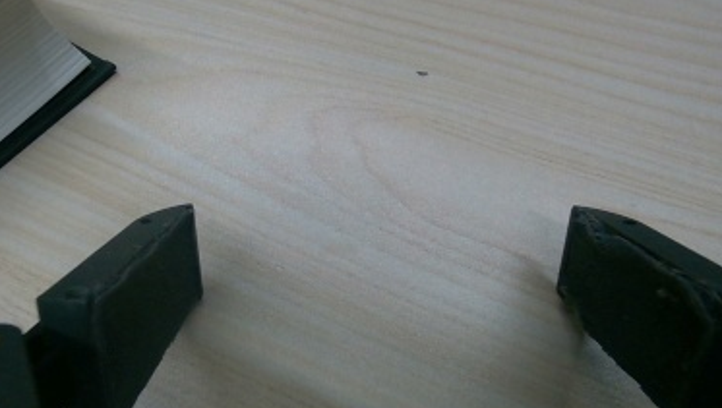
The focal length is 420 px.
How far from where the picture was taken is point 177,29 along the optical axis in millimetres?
138

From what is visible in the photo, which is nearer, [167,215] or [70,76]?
[167,215]

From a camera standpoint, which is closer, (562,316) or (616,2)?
(562,316)

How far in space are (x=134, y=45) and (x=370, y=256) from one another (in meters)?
0.106

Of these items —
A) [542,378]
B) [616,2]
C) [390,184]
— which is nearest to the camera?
[542,378]

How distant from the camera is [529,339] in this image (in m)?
0.097

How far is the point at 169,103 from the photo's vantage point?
0.124 metres

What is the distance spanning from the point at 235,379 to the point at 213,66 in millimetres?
94

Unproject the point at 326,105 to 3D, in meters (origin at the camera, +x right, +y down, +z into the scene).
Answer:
(-0.011, -0.030, 0.125)

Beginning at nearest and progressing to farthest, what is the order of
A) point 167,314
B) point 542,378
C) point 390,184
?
point 167,314 → point 542,378 → point 390,184

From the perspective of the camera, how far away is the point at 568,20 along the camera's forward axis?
14.6cm

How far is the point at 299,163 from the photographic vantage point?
0.380ft

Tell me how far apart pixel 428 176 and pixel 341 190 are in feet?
0.079

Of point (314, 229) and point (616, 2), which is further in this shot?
point (616, 2)

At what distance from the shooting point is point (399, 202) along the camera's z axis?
4.39 inches

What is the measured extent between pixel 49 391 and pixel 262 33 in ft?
0.390

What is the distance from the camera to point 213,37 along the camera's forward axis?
13.7 centimetres

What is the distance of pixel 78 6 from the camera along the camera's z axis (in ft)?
0.468

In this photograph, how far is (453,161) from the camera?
118mm

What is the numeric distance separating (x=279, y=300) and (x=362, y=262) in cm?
2.2

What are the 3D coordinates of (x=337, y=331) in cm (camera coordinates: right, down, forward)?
(-0.5, 2.9, 9.6)

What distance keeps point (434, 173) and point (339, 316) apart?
0.152 ft

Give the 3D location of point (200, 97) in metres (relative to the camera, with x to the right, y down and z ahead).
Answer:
(-0.049, -0.032, 0.125)
